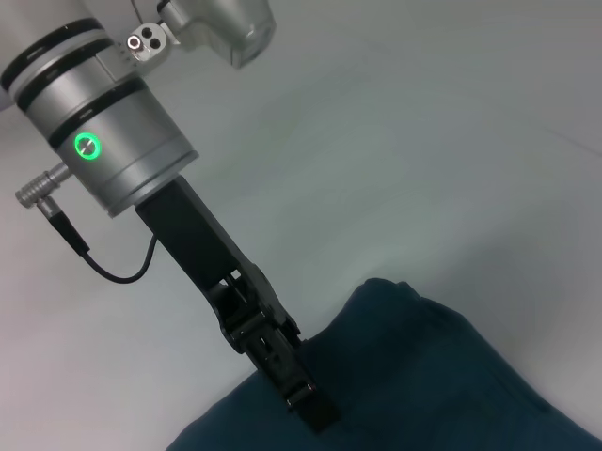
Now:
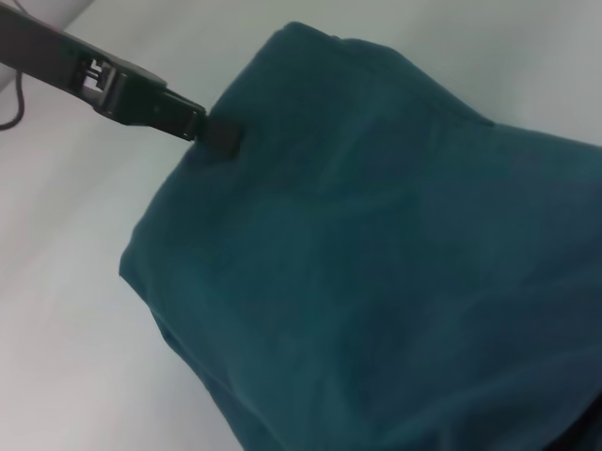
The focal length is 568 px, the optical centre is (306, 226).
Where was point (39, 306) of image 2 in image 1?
[99, 291]
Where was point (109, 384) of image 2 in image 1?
[155, 384]
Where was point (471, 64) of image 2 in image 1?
[518, 217]
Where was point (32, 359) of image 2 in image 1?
[86, 337]
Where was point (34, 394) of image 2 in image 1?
[84, 369]
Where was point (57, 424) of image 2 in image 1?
[102, 403]
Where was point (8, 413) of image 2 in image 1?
[57, 379]
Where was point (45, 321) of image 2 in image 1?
[104, 307]
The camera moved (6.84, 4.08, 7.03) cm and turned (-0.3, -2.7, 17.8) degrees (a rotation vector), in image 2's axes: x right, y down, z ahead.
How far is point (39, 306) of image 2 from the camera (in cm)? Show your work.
Match in image 1: (99, 291)
Lens distortion: small
With the camera's turn undone = (99, 291) rotated by (0.3, 2.7, -17.8) degrees = (157, 342)
Parallax in x = 157 - 39 = 118 px
Pixels from centre = 157 - 306 = -149 px
Depth = (focal length · move right - pixels from centre · move ahead) / parallax = (568 · 6.84 - (-149) · 7.03) / 118 = (3885.12 - (-1047.47)) / 118 = 4932.59 / 118 = 41.8 cm
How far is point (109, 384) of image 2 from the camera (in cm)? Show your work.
Match in image 1: (155, 384)
Lens distortion: small
With the camera's turn undone = (155, 384) rotated by (0.3, 2.7, -17.8) degrees = (237, 413)
Parallax in x = 237 - 109 = 128 px
Pixels from centre = 237 - 306 = -69 px
Depth = (focal length · move right - pixels from centre · move ahead) / parallax = (568 · 6.84 - (-69) · 7.03) / 128 = (3885.12 - (-485.07)) / 128 = 4370.19 / 128 = 34.1 cm
